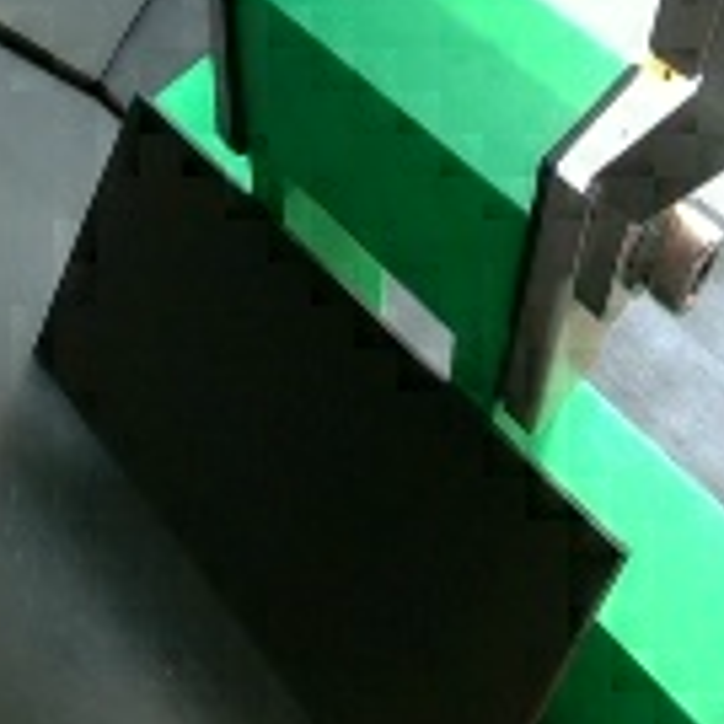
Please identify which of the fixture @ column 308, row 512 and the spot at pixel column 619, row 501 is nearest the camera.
the fixture @ column 308, row 512
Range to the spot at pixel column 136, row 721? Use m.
0.114 m, roughly.
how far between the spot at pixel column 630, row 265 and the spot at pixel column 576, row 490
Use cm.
Somewhere around 7.8 cm.
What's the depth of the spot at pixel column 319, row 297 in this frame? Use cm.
15.0 cm or so.
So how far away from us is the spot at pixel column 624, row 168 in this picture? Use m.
Around 0.136 m.
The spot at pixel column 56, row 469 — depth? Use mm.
Roughly 152 mm.
